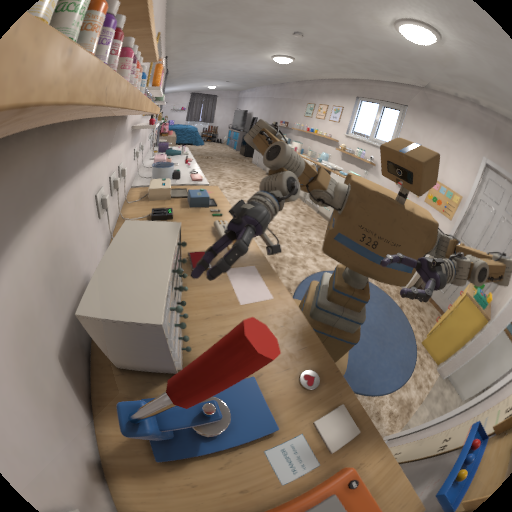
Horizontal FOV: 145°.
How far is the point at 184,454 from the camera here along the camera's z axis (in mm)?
211

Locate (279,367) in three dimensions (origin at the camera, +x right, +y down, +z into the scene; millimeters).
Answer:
(54, 257, 415)

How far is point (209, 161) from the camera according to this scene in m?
5.040

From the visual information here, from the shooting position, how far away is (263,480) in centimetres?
20.2

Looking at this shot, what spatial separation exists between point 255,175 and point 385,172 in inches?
173.00

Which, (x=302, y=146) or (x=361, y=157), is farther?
(x=302, y=146)

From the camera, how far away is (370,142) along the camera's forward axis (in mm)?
2571

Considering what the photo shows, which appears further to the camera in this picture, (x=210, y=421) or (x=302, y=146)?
(x=302, y=146)

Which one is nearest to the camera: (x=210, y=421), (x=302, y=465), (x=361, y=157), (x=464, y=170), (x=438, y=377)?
(x=210, y=421)

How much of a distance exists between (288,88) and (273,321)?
6.113 metres

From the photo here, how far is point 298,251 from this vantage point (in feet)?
7.441

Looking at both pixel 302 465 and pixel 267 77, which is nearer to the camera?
pixel 302 465

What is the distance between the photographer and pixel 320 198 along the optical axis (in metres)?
0.654

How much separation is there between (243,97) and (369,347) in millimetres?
9433

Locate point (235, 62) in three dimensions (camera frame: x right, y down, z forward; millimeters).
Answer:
(-372, -3511, 2462)

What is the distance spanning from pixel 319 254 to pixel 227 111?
869.0 cm

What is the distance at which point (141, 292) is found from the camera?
26.5 centimetres

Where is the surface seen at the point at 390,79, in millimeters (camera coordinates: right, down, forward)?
(2094, -2748, 1771)

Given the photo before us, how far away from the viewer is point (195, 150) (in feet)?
19.216

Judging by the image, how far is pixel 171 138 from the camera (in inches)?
126.91

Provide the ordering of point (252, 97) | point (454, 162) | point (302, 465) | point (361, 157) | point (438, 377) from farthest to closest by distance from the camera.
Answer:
point (252, 97)
point (361, 157)
point (454, 162)
point (438, 377)
point (302, 465)

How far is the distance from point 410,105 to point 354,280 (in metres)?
3.117

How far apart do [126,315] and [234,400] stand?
25.7cm
